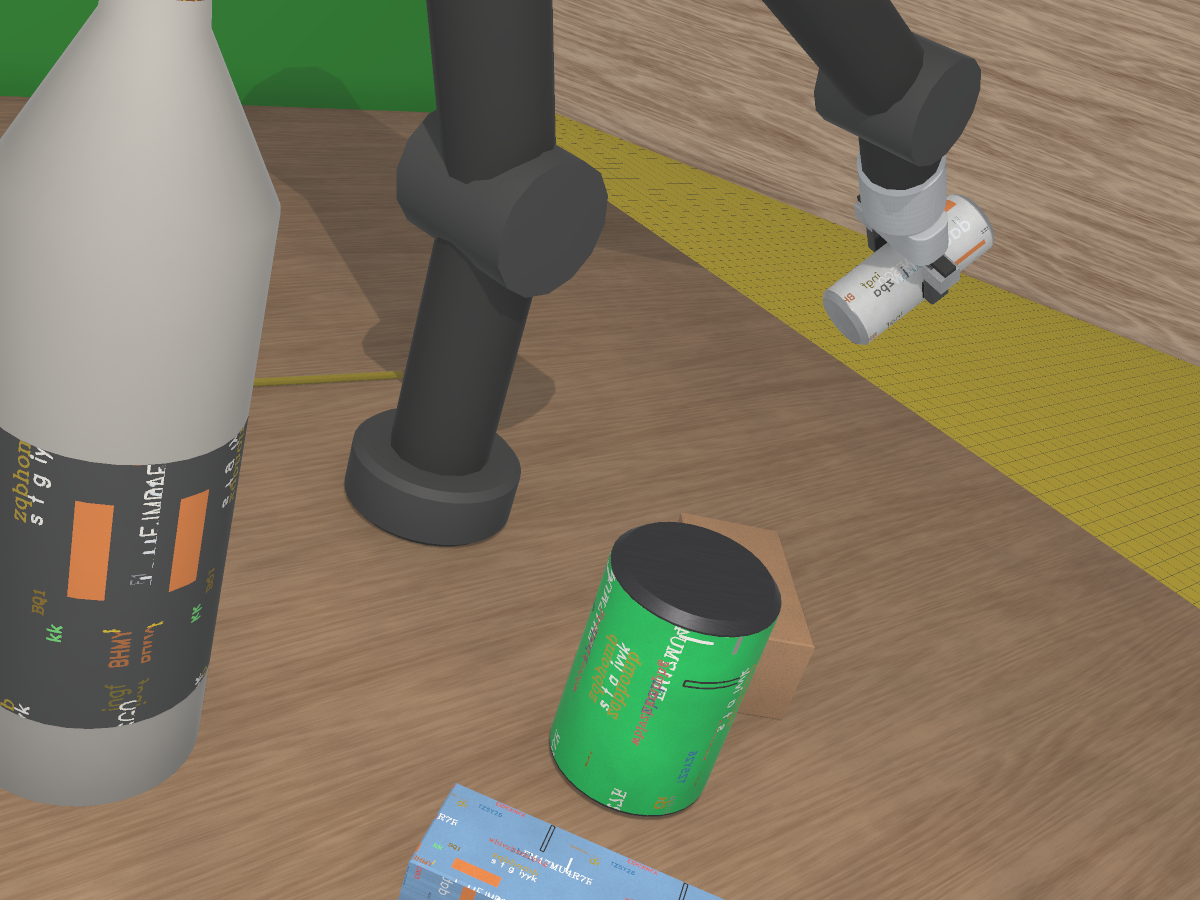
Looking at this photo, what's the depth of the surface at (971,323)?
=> Approx. 3183 mm.
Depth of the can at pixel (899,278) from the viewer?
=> Approx. 987 mm.
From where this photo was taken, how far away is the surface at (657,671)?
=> Approx. 516 mm.
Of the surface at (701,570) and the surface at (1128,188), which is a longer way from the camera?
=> The surface at (1128,188).
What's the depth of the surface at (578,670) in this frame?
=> Approx. 550 mm.
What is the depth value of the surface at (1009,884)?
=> Approx. 586 mm.
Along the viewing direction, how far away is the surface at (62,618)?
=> Approx. 439 mm.
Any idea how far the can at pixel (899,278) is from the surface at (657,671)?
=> Approx. 558 mm.
